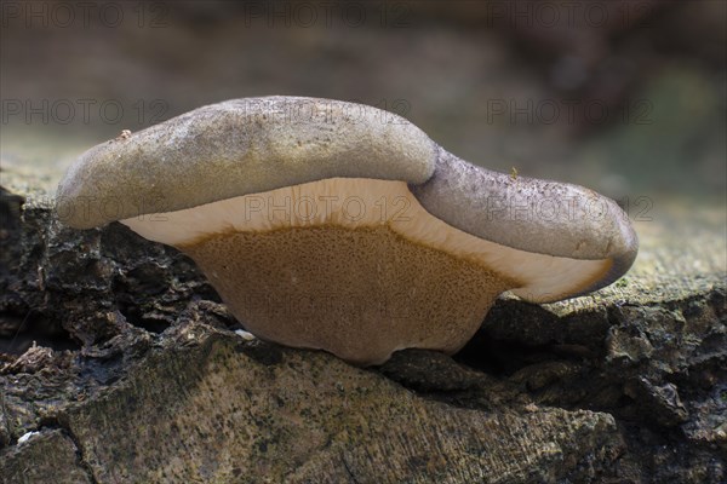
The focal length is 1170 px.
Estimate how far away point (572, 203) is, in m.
0.14
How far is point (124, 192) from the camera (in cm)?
13.1
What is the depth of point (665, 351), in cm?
16.4
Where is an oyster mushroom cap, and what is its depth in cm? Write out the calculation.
Position in the image: (348, 223)
Edges: (67, 174), (624, 271)
Size in pixels = √((624 − 67)² + (271 − 174)²) = 565 px
Real size ≈ 6.7 cm
Distance = focal length × real size ÷ size in pixels = 1170 × 6.7 ÷ 565 = 13.9 cm
